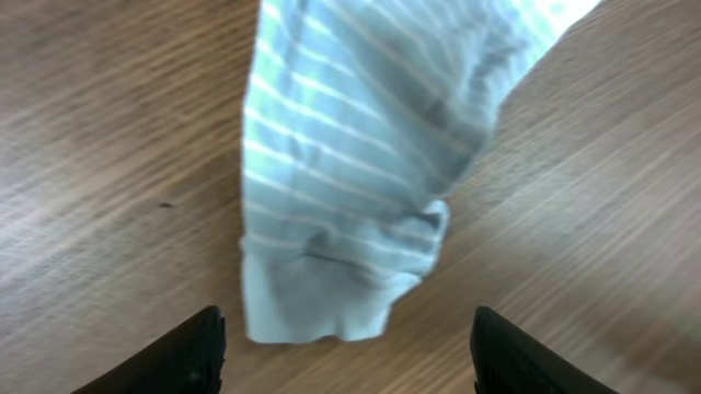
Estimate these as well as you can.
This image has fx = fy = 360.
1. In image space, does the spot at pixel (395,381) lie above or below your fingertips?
below
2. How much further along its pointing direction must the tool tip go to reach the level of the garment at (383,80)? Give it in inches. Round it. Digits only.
3
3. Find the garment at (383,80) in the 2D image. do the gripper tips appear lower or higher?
lower
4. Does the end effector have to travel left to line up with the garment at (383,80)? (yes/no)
no
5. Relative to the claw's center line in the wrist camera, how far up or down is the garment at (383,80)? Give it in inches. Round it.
2 up
